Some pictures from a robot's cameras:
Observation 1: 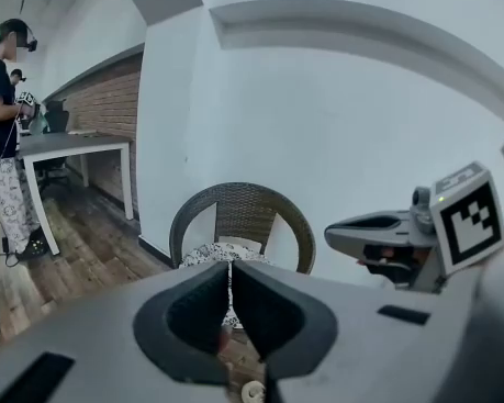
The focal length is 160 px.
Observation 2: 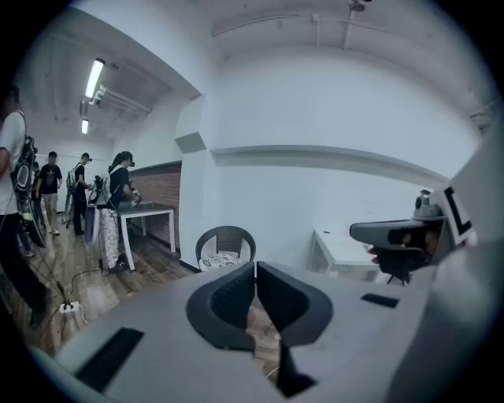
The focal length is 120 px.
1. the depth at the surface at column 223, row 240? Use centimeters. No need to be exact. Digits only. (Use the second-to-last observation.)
80
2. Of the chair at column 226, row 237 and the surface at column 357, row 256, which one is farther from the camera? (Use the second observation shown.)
chair at column 226, row 237
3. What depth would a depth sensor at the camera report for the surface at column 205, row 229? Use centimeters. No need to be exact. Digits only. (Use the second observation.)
126
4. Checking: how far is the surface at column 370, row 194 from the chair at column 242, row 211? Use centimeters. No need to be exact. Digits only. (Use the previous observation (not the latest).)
59
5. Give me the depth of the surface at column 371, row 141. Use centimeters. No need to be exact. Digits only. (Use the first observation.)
60
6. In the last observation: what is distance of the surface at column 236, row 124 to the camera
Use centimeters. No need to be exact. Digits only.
109
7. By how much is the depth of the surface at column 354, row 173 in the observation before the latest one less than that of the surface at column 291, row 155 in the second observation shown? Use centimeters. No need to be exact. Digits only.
41
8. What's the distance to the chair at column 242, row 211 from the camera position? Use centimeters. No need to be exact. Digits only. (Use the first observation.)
78
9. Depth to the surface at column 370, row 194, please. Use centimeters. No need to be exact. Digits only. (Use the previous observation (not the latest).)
68
